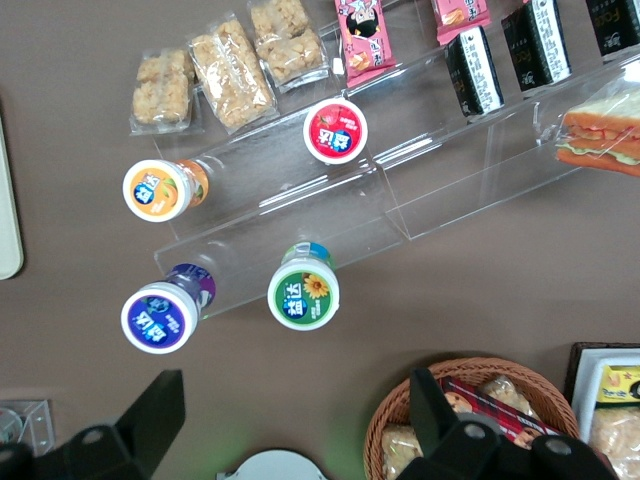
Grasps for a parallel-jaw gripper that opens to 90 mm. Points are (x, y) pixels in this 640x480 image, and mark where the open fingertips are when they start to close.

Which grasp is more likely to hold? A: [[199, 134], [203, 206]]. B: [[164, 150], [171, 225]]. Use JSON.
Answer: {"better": "B", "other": "slips"}

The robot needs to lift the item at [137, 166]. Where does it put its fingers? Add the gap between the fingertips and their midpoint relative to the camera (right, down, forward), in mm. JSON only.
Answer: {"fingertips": [[157, 148], [177, 226]], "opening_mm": 75, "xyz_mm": [-149, -50, 365]}

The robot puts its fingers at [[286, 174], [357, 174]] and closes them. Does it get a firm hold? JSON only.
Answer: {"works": false, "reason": "slips"}

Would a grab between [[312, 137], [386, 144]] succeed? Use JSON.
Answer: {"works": false, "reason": "finger_hits_object"}

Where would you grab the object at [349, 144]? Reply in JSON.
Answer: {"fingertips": [[295, 122], [373, 147]]}

